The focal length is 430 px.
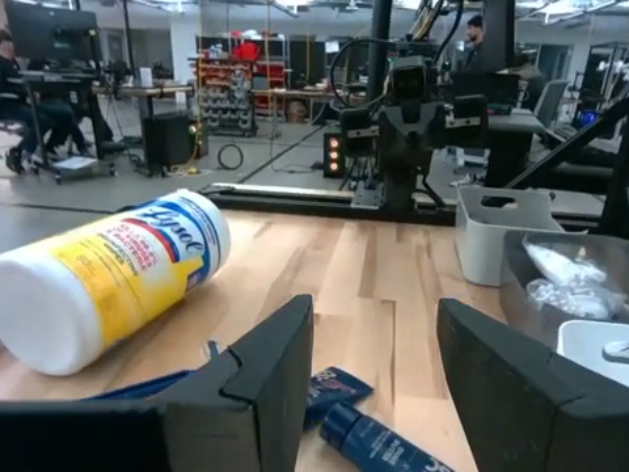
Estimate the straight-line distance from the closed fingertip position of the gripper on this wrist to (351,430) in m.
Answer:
0.163

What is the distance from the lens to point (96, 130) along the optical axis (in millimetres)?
3318

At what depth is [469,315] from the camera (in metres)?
0.090

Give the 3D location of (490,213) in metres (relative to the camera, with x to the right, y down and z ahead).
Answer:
(0.219, -0.028, 0.514)

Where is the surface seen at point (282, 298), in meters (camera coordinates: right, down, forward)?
(-0.028, 0.055, 0.376)

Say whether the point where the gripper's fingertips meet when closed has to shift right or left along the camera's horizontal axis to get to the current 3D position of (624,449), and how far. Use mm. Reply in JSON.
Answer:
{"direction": "right", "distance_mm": 18}

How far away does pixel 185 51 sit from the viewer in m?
3.817

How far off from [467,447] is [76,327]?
259mm

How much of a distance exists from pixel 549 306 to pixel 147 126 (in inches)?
129.30

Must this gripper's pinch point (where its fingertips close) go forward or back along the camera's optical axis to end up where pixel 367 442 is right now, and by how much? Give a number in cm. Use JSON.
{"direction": "forward", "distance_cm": 12.8}

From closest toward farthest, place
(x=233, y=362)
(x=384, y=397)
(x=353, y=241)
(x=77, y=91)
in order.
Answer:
(x=233, y=362) < (x=384, y=397) < (x=353, y=241) < (x=77, y=91)

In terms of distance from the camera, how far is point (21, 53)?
2.821 m

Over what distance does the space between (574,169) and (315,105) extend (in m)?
3.249

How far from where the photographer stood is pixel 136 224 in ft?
1.177

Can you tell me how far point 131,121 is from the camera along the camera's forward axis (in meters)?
3.625

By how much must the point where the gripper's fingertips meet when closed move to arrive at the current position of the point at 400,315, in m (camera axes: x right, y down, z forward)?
(0.056, 0.046, 0.243)

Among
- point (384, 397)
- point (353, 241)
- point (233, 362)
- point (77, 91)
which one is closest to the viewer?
point (233, 362)

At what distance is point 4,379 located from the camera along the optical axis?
0.295 metres

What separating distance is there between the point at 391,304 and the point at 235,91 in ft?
12.353

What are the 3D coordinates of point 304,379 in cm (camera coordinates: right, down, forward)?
(-0.2, 3.1, 9.3)

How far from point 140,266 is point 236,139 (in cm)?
370.0

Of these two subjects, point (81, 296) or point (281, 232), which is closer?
point (81, 296)

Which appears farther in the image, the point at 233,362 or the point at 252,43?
the point at 252,43

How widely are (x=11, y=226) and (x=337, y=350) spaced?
2.586m

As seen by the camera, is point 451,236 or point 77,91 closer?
point 451,236

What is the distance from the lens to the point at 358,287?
1.274ft

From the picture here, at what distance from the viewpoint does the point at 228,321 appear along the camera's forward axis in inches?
13.65
